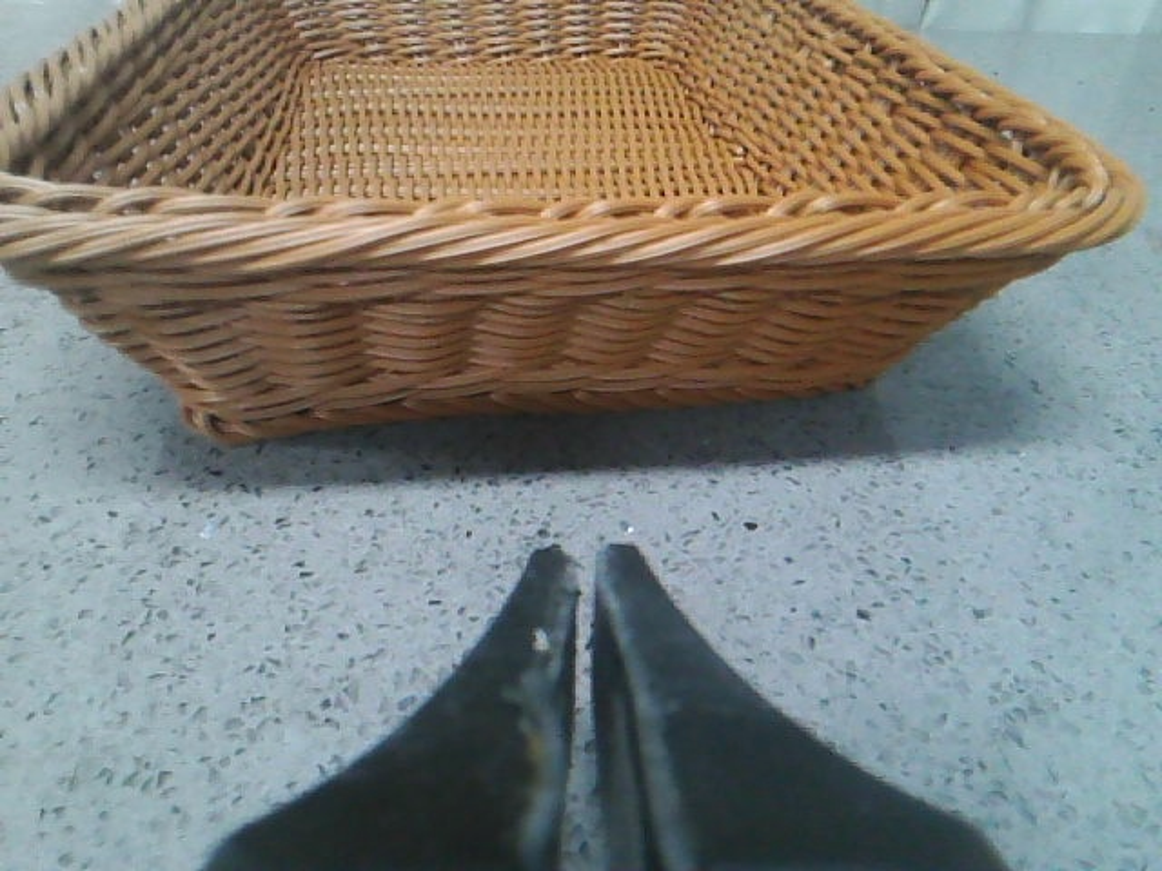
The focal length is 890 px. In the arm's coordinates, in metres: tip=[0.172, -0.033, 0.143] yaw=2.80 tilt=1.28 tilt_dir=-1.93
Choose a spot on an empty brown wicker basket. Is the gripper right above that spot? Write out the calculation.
Empty brown wicker basket: at (547, 309)
Spot straight below the gripper: (558, 809)
Offset right in the picture ≈ -0.007 m
Offset up in the picture ≈ 0.074 m
Picture right, in the arm's axes = (cos(yaw), sin(yaw)) = (cos(2.80), sin(2.80)) = (-0.942, 0.335)
Picture up, in the arm's axes = (-sin(yaw), cos(yaw)) = (-0.335, -0.942)
Move = offset right × picture right + offset up × picture up = -0.007 × (-0.942, 0.335) + 0.074 × (-0.335, -0.942) = (-0.018, -0.072) m
Target = tip + move = (0.172, -0.033) + (-0.018, -0.072) = (0.154, -0.105) m
Distance to move = √((-0.018)² + (-0.072)²) = 0.074 m
Lined up (within 0.02 m)? 0.074 ≥ 0.02, so no
